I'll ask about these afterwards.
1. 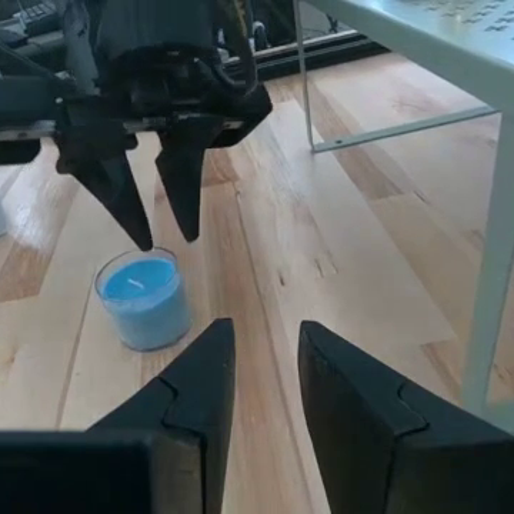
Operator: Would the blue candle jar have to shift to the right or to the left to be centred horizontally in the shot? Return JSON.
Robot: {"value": "right"}
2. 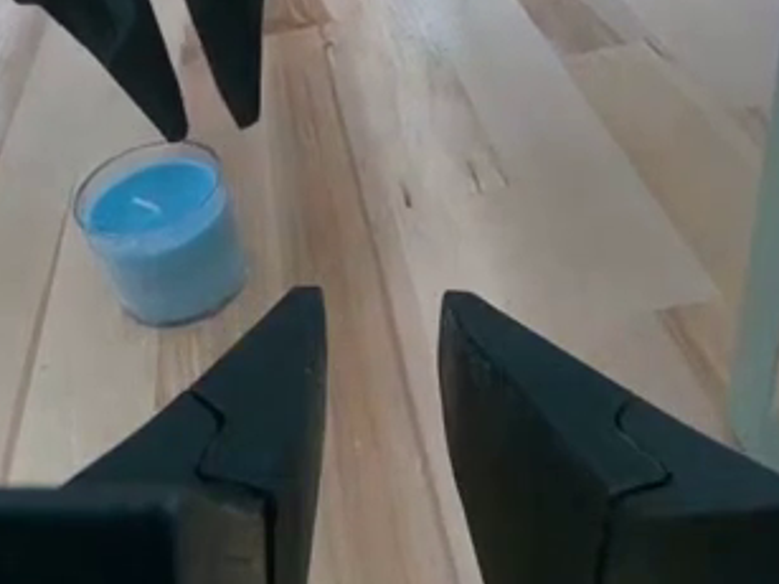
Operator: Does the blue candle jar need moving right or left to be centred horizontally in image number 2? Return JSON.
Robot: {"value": "right"}
